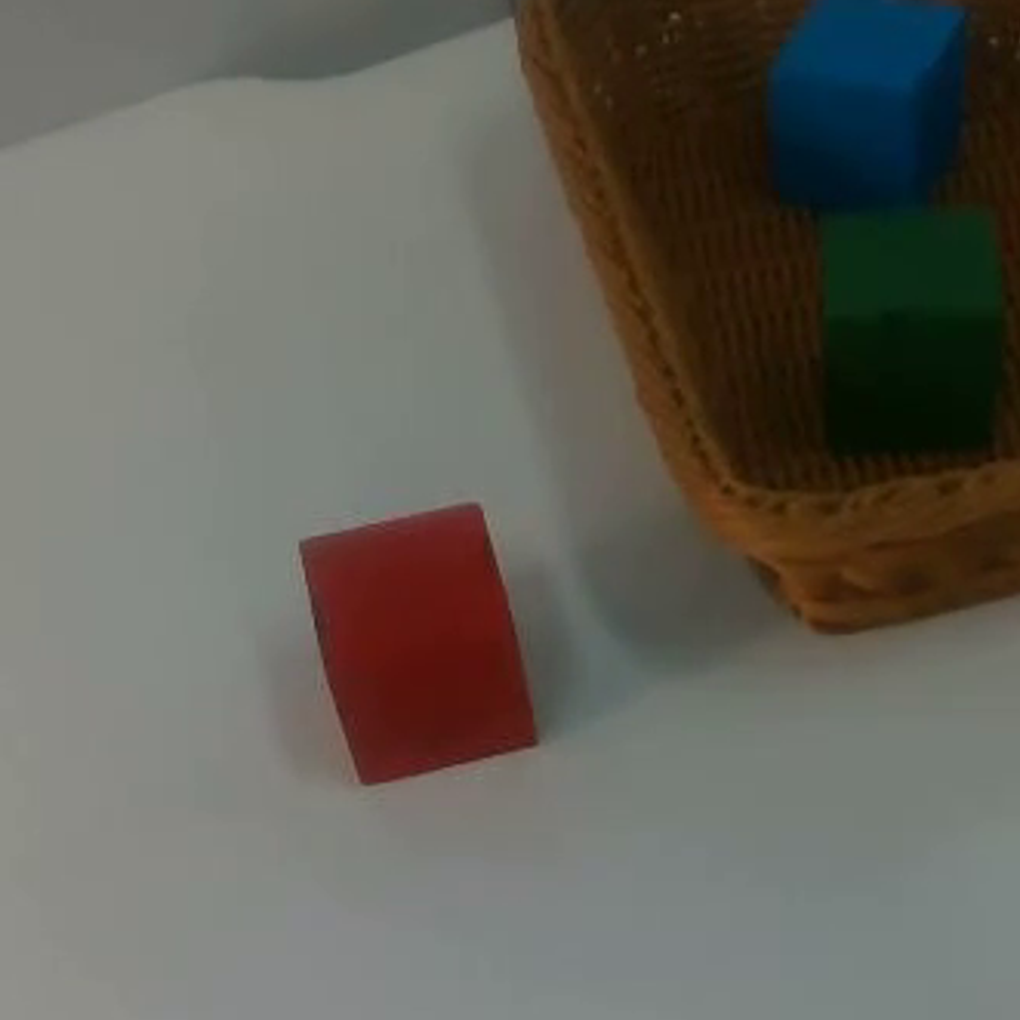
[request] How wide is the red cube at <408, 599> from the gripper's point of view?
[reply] Approx. 4.8 cm.
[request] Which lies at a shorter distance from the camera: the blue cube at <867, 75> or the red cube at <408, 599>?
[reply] The red cube.
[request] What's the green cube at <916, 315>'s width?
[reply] Approx. 4.9 cm.
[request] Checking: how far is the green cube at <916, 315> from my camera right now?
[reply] Approx. 51.6 cm.
